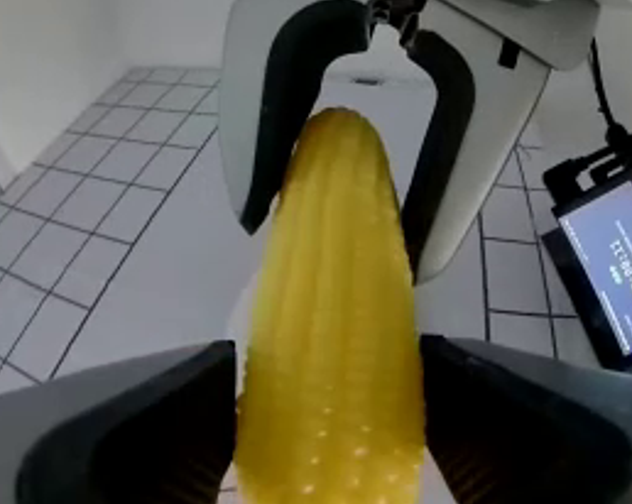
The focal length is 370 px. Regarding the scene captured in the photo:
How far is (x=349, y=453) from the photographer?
0.08 meters

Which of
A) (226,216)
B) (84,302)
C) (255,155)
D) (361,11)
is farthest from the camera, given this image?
(226,216)

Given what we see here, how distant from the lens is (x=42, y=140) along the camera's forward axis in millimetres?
402

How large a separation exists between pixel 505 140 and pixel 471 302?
18.3 centimetres

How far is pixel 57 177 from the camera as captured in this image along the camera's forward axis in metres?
0.38

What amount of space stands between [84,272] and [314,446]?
29.9 cm

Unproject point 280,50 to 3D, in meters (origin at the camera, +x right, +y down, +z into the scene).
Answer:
(-0.013, -0.069, 0.113)

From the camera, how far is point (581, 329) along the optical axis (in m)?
0.25

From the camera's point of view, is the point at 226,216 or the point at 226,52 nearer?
the point at 226,52

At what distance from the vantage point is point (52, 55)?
37.2 cm

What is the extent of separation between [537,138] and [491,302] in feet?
0.75

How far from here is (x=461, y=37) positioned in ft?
0.33

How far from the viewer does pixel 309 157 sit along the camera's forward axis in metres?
0.12

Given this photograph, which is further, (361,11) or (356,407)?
(361,11)

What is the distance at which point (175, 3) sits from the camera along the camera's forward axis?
42.6 cm

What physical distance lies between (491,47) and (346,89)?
0.36 meters

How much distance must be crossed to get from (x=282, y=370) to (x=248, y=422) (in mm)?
15

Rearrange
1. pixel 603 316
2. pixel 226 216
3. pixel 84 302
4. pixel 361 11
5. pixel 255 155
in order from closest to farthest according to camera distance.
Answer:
pixel 361 11, pixel 255 155, pixel 603 316, pixel 84 302, pixel 226 216

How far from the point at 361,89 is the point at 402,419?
0.42 meters

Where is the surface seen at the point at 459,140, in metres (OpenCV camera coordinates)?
(0.048, -0.036, 0.114)

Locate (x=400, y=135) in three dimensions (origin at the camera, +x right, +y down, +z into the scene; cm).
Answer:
(9.1, -12.3, 37.5)

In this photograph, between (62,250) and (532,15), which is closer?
(532,15)

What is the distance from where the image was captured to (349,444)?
0.263 feet
